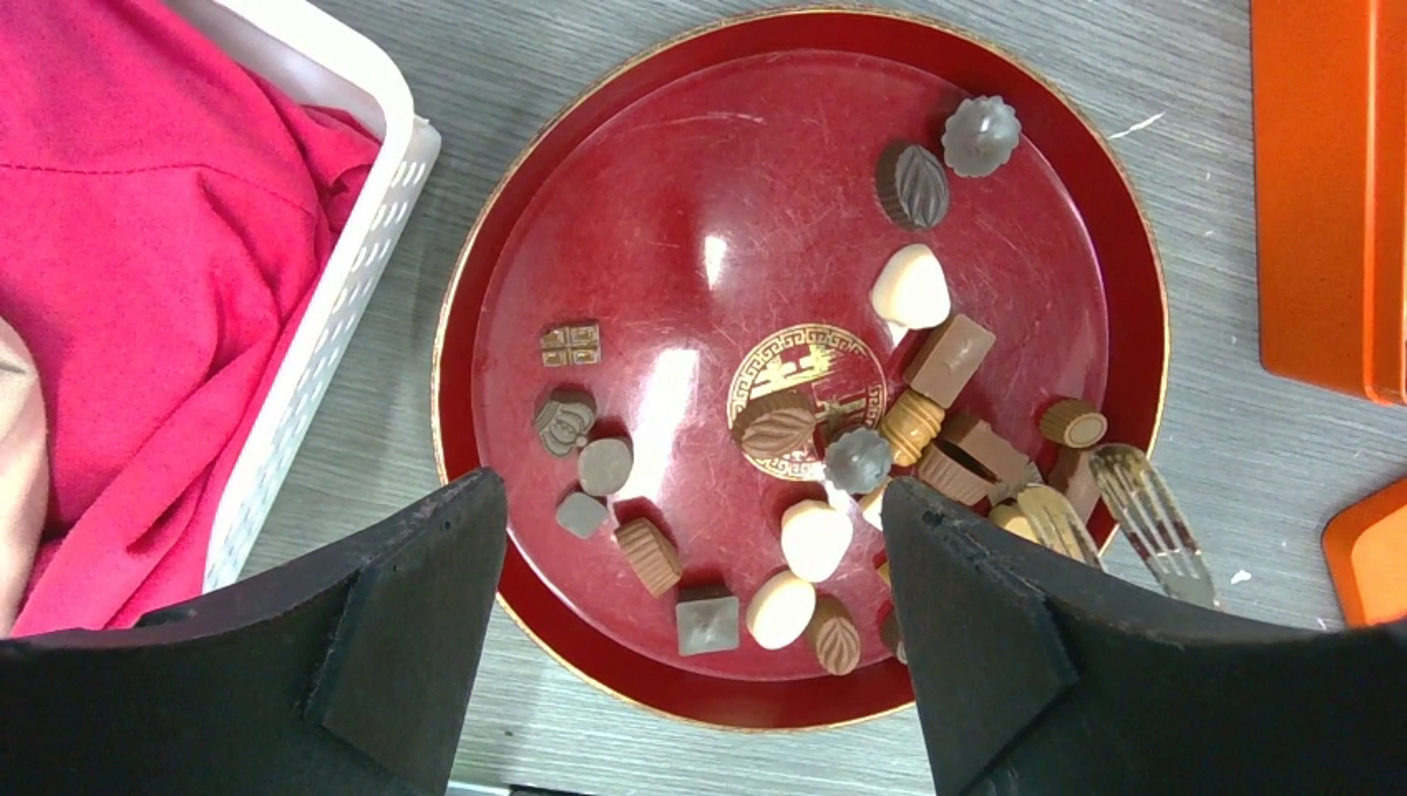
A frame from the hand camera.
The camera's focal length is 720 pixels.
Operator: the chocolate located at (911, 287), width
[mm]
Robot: Approximately 31 millimetres.
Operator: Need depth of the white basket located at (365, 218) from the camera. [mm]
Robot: Approximately 194 millimetres.
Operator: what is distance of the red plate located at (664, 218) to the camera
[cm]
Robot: Approximately 28.2 centimetres.
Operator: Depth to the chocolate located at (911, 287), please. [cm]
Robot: Approximately 28.7 centimetres.
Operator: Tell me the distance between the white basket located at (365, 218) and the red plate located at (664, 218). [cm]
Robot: Approximately 11.9 centimetres.
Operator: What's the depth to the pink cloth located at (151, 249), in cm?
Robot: Approximately 20.0 centimetres.
